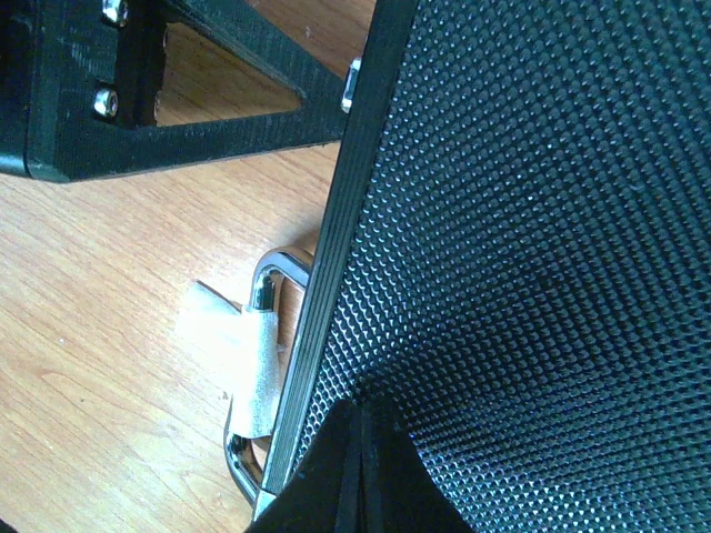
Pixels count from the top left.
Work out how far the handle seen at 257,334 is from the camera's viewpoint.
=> ~6.4 inches.
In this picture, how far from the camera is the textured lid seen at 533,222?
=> ~3.5 inches.
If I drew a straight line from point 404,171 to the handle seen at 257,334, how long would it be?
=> ~3.8 inches.
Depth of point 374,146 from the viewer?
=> ~3.6 inches.
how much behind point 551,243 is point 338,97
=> ~1.1 inches.
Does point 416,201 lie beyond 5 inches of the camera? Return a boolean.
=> False
